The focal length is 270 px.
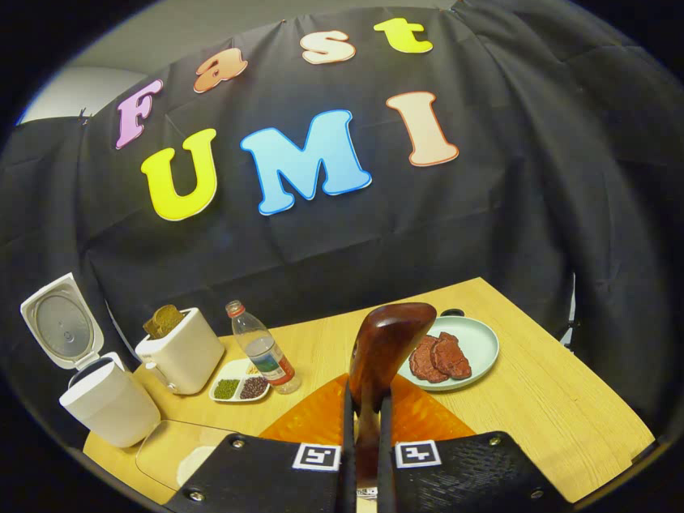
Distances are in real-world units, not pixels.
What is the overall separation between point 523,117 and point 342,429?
93.4 cm

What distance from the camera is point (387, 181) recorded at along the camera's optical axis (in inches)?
28.77

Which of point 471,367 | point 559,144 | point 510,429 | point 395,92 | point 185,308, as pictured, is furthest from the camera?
point 185,308

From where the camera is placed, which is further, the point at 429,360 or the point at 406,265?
the point at 406,265

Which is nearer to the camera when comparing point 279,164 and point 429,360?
point 429,360

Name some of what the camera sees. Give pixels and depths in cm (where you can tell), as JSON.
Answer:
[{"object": "toaster", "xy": [184, 356], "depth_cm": 48.4}, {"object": "bottle", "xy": [262, 356], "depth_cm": 41.2}, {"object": "plate", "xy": [484, 344], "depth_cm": 39.0}, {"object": "rice cooker", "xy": [107, 405]}, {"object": "wooden spoon", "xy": [382, 348], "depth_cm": 8.6}]

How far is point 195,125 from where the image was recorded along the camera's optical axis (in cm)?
69.5

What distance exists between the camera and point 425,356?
0.422 metres

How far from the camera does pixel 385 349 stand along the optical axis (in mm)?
86

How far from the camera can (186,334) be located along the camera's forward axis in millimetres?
528

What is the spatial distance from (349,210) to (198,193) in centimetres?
50.7

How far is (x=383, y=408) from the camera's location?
0.091 m

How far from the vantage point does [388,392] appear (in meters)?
0.100

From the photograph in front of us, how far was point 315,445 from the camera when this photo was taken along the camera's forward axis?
0.064 metres

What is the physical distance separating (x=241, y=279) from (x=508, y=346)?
770mm

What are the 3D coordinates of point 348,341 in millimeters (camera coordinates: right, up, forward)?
(12, -222, 579)

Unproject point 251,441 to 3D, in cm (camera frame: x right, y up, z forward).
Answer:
(-3.2, -6.8, 6.2)

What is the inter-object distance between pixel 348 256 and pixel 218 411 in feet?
1.945
